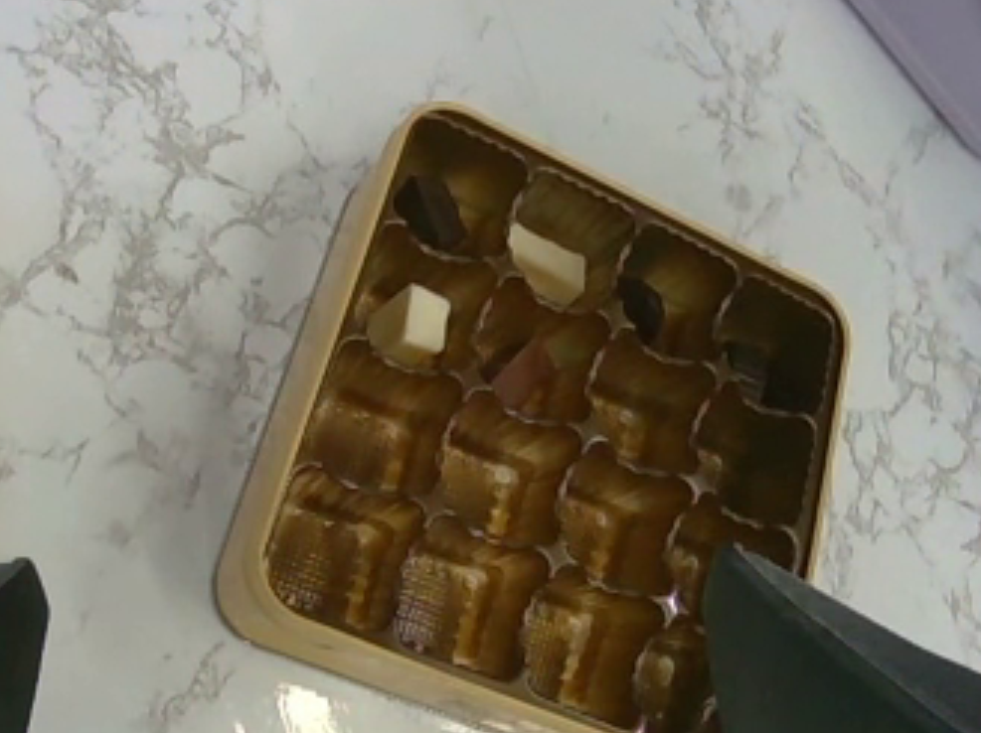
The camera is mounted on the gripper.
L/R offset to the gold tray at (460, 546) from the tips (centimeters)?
2.8 cm to the right

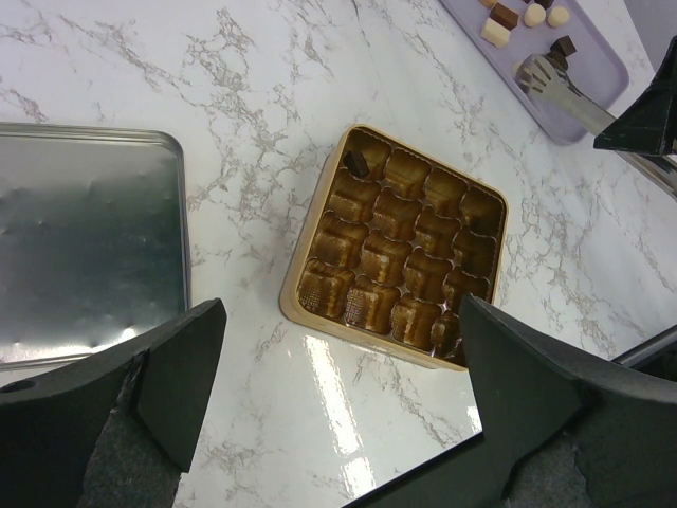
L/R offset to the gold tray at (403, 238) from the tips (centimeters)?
5.8 cm to the right

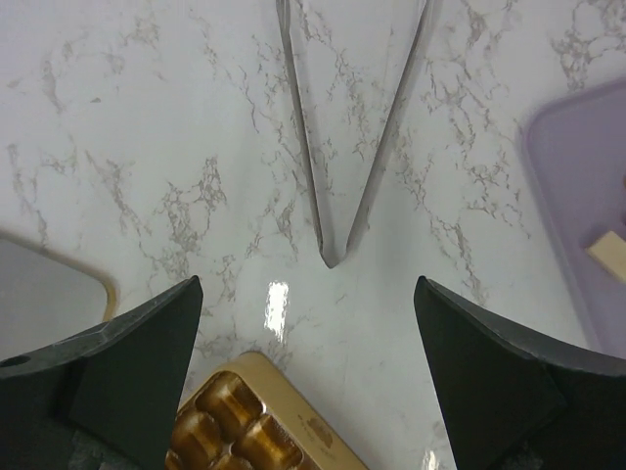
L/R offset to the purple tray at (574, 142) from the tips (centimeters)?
21.1 cm to the right

